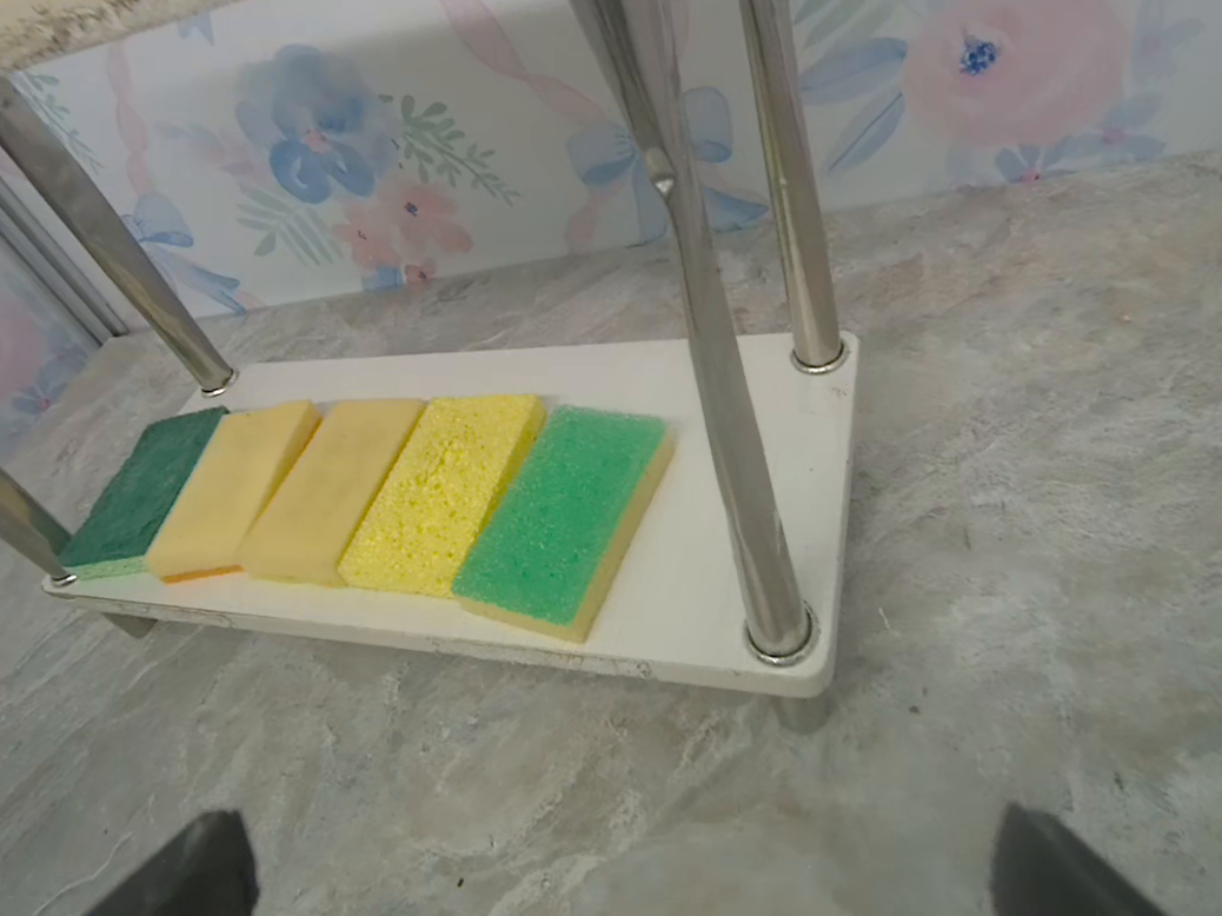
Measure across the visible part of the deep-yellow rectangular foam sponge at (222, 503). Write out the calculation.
Real size ≈ 11.8 cm
Edge pixels: (180, 578), (278, 405)
Apparent size = sqrt((278 - 180)^2 + (578 - 405)^2) = 199 px
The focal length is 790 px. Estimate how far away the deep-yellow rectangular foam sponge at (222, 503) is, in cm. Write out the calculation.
Depth = focal length * real size / apparent size = 790 * 11.8 / 199 = 46.8 cm
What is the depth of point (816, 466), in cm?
38.3
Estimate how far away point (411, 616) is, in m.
0.398
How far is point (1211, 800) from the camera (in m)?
0.302
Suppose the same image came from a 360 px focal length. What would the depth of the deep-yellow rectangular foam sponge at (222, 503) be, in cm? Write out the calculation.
Depth = focal length * real size / apparent size = 360 * 11.8 / 199 = 21.3 cm
